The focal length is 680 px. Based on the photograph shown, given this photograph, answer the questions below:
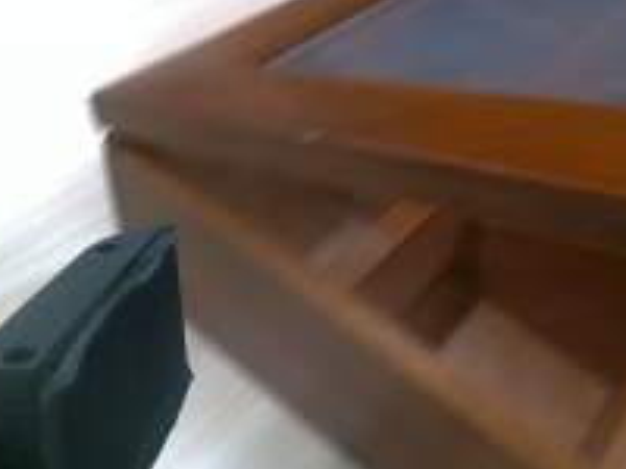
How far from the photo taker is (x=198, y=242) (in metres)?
0.158

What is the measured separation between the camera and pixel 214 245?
0.499ft

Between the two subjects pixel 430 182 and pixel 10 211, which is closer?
pixel 430 182

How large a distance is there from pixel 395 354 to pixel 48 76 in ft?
0.635

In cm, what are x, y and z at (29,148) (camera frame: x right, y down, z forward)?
(-9.4, -2.9, 23.3)

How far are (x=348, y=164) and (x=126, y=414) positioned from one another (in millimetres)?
49

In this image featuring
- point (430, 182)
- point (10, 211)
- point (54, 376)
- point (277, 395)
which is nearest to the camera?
point (54, 376)

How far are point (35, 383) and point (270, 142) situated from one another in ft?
0.206

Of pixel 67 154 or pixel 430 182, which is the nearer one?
pixel 430 182

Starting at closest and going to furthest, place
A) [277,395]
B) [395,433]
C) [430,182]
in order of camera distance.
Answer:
1. [430,182]
2. [395,433]
3. [277,395]

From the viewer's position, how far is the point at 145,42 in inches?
10.88

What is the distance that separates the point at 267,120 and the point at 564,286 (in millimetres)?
104

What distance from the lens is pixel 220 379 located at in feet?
0.604

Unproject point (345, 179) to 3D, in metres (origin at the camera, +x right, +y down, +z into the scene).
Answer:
(0.005, -0.009, 0.107)

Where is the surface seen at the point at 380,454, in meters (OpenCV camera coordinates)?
(0.016, 0.051, 0.158)

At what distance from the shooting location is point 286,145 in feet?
0.373

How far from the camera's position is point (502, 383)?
0.184 metres

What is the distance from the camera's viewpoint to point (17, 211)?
21.5cm

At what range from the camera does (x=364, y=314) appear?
12.9cm

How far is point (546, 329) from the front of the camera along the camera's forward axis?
7.45 inches

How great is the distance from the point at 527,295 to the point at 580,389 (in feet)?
0.095

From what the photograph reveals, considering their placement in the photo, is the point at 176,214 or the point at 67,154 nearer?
the point at 176,214

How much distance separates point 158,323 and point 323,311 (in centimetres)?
5.2
